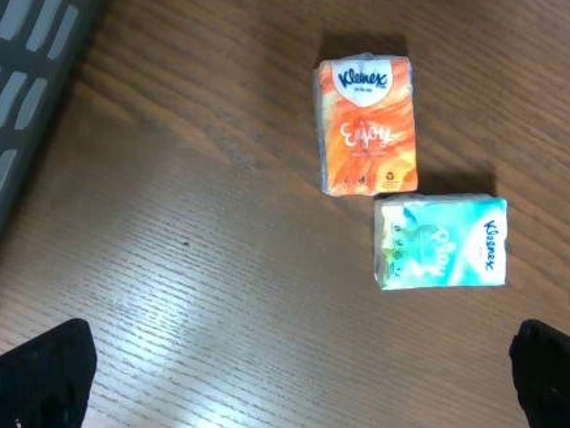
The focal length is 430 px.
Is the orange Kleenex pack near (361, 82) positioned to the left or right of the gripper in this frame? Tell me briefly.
right
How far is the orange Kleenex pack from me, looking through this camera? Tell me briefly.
It's about 22.9 cm away.
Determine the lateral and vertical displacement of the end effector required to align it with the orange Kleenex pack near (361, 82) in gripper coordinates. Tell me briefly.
The gripper should go 3.4 cm right and 2.6 cm up.
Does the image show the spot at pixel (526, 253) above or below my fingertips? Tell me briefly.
The spot at pixel (526, 253) appears above the fingertips in the image.
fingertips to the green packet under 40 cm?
Yes
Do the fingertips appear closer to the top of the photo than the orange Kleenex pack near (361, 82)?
No.
